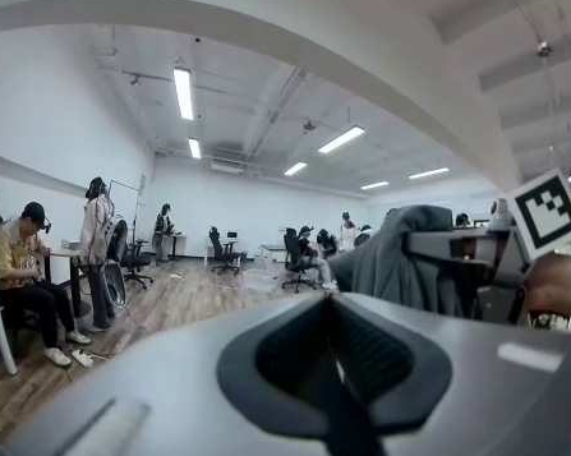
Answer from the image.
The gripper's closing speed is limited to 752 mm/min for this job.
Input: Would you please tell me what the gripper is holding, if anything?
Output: The gripper does not appear to be holding anything.
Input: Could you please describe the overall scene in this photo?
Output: This is a wide, distorted view of a large white-walled room with a wood-look floor and long ceiling lights. Several people are sitting or standing around the room, among desks and black office chairs. Part of the gripper and a pale surface fill the foreground.
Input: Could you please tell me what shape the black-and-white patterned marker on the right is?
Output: The marker is square, and it appears tilted in the view.
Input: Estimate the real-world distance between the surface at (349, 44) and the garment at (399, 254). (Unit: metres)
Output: 1.36
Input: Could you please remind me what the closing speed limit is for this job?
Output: The closing speed limit is 752 mm/min.
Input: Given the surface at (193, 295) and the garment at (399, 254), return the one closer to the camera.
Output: garment at (399, 254)
